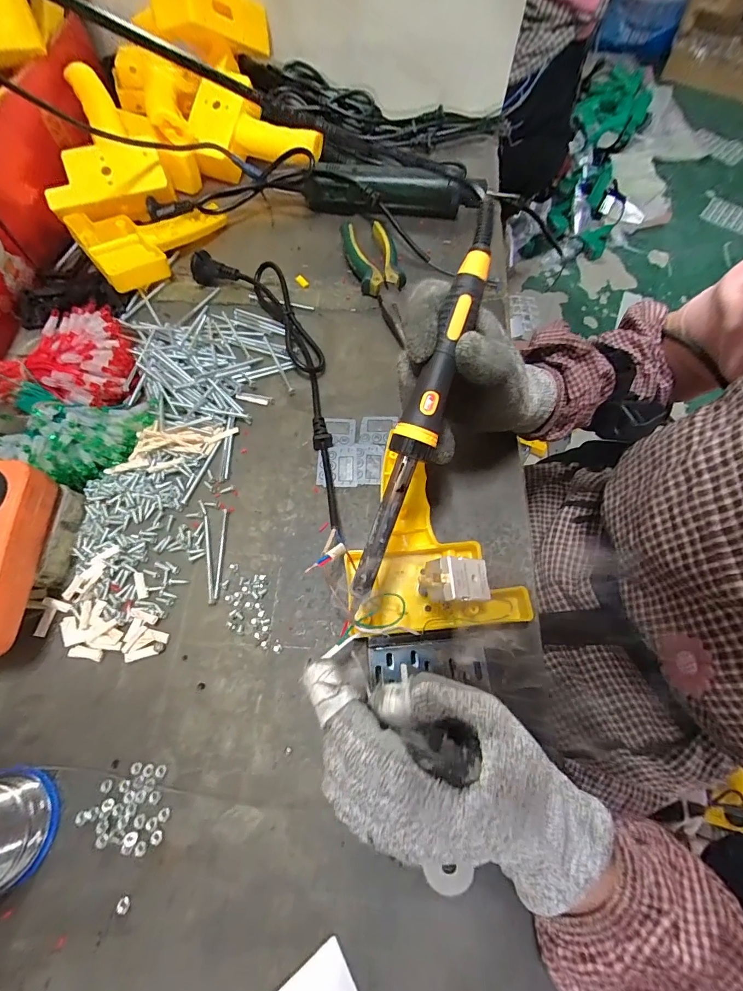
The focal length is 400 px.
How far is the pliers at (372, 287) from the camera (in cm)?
43.4
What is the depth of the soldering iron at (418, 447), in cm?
22.7
